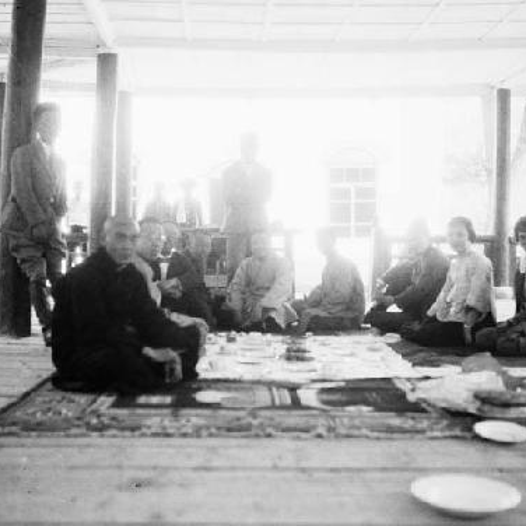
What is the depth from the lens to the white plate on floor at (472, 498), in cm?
191.8
